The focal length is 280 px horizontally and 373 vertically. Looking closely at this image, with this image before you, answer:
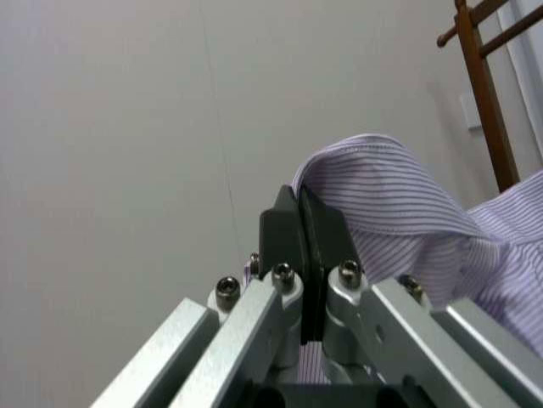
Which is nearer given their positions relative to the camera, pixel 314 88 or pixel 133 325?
pixel 133 325

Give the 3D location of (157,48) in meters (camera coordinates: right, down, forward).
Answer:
(-0.250, -0.268, 0.620)

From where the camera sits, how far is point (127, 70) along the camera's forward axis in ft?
1.991

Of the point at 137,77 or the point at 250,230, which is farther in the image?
the point at 137,77

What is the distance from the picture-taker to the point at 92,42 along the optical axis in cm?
61.2

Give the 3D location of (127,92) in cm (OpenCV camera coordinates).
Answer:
(-30.5, -18.7, 59.5)

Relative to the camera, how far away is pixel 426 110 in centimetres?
55.9

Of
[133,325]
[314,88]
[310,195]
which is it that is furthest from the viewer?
[314,88]

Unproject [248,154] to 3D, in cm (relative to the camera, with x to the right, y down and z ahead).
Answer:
(-3.2, -6.4, 44.4)

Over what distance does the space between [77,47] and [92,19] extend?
0.191ft

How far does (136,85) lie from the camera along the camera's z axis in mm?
601

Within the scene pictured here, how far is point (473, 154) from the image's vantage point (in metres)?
0.560

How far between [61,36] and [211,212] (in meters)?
0.517

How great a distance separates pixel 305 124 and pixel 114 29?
0.480 meters

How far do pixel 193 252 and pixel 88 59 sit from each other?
45.9 cm

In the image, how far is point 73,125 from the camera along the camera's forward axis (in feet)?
1.876

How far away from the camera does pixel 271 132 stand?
0.460 meters

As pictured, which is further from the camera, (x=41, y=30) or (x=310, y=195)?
(x=41, y=30)

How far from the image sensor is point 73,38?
613 millimetres

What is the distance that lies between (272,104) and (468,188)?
1.365 ft

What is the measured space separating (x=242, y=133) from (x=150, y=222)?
0.586 feet

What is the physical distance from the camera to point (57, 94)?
1.928 feet

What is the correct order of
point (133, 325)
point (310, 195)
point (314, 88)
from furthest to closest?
point (314, 88) > point (133, 325) > point (310, 195)
